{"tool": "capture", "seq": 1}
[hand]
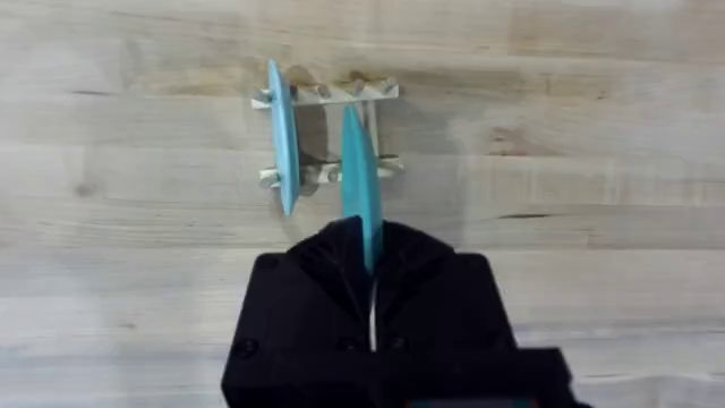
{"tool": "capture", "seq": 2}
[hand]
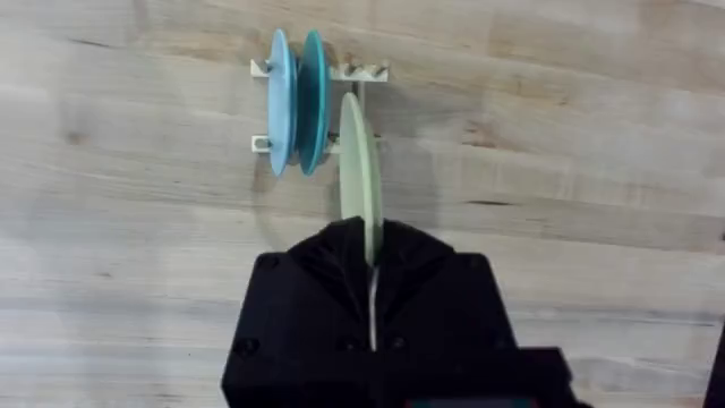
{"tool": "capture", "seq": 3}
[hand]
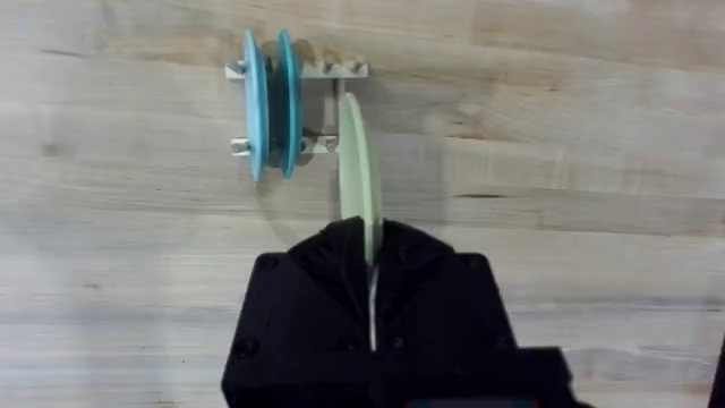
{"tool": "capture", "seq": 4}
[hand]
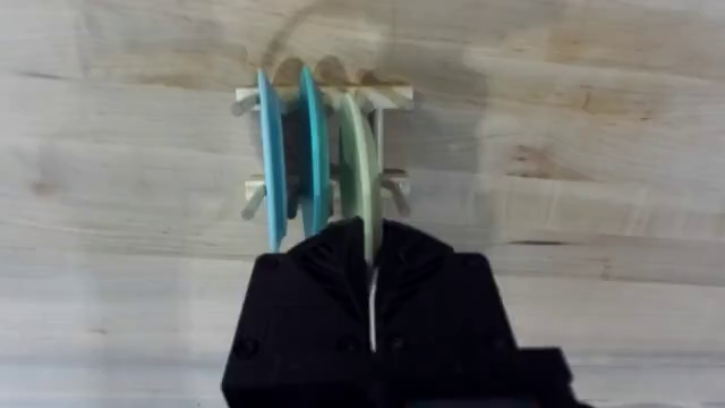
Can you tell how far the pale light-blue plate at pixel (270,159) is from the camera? Roughly 9 inches.
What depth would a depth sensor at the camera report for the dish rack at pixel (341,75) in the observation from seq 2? Roughly 15 inches.
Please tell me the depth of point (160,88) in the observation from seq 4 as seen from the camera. Roughly 12 inches.
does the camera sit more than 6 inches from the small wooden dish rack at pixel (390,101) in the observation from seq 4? Yes.
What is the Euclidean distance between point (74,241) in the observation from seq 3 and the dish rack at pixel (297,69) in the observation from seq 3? Roughly 11 inches.
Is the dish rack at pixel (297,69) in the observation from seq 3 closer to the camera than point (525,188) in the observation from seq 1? Yes.
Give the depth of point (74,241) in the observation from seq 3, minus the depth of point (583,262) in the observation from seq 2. -4 inches.
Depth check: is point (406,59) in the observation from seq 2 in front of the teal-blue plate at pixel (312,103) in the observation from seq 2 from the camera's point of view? No.
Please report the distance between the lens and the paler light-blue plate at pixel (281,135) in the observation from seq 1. Roughly 11 inches.
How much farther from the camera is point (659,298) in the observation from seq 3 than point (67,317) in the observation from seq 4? 5 inches.
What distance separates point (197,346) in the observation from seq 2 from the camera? Roughly 16 inches.
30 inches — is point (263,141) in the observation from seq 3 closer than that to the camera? Yes.
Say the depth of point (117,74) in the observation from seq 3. Roughly 14 inches.
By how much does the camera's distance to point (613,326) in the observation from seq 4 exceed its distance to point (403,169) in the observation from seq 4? Roughly 3 inches.
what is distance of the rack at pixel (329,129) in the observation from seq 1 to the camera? Roughly 15 inches.
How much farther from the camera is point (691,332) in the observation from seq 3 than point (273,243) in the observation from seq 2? 4 inches.
